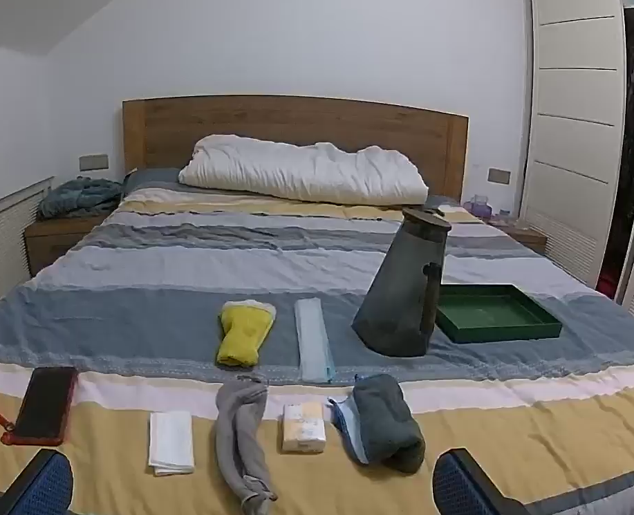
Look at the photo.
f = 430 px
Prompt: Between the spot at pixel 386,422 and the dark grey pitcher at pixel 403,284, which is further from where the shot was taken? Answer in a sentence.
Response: The dark grey pitcher is further.

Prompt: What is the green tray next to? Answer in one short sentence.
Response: The green tray is next to the dark grey pitcher on the bed.

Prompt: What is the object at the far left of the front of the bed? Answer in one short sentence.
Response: It is a phone with a black screen and a red edge.

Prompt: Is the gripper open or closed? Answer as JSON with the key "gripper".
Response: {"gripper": "open"}

